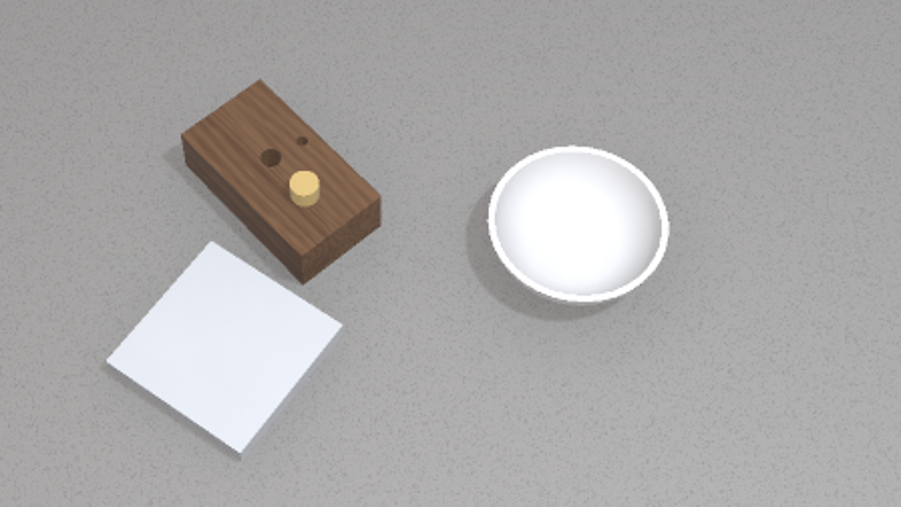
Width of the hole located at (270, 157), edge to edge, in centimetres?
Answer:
~1.0 centimetres.
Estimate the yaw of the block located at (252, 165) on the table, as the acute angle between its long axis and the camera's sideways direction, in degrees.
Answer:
~47 deg.
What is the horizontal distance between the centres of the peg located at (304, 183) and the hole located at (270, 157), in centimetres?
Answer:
~2.5 centimetres.
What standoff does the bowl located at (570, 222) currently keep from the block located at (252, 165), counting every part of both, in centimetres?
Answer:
~4.9 centimetres.
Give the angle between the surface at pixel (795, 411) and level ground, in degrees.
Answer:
~0 deg.
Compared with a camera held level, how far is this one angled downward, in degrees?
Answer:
~61 deg.
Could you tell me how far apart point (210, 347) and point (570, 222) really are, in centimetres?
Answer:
~17.7 centimetres.
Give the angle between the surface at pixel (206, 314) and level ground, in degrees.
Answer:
~0 deg.
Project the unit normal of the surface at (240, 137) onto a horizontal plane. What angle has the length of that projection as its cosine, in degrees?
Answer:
~90 deg.
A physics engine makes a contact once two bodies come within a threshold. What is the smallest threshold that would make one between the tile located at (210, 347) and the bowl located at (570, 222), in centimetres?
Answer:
~7.6 centimetres.
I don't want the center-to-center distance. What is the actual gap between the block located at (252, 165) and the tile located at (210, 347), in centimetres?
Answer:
~1.0 centimetres.
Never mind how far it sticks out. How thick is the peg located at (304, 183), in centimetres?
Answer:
~1.3 centimetres.
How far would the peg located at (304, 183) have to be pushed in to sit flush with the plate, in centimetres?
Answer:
~0.9 centimetres.
